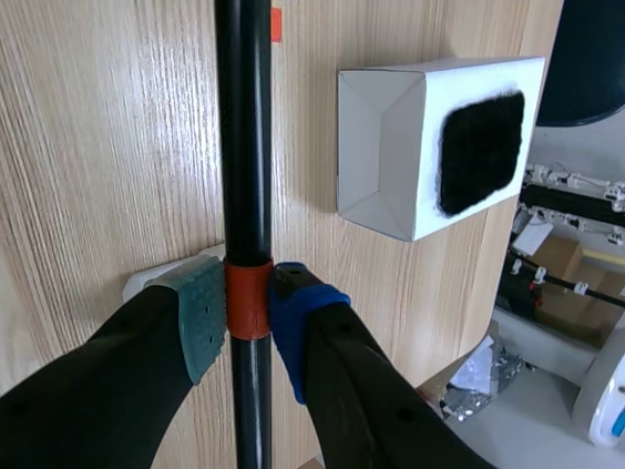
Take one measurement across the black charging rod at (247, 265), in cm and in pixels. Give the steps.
True span ≈ 1.3 cm
Edge pixels: (224, 265), (272, 265)
Span in pixels = 272 - 224 = 48 px
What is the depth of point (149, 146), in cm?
25.1
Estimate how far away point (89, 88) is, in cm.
22.1
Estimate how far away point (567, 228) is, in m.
1.927
